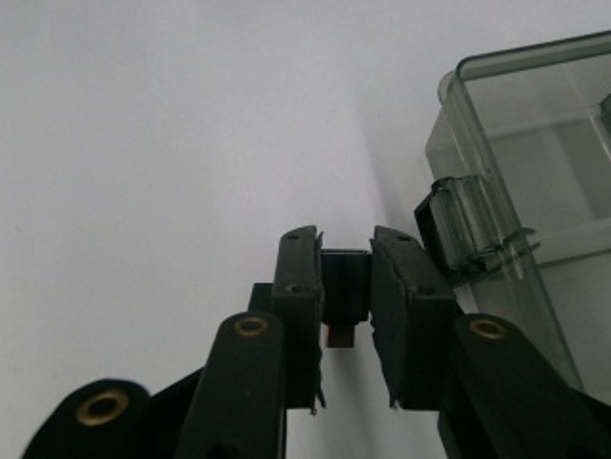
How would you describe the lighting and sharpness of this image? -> Dim, slightly soft and grainy
At what distance from the camera does the small dark block at (342, 287) appear? [inches] -> ~3.6 in
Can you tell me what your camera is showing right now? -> My black gripper's two fingers are around a small dark object over a plain pale surface, with a clear, grey-tinted plastic container on the right.
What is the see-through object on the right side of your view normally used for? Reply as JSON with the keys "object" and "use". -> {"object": "transparent plastic container", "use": "holding or storing items"}
Work out how far the spot at pixel (125, 129) is from the small dark block at (342, 287). [inches] -> ~4.4 in
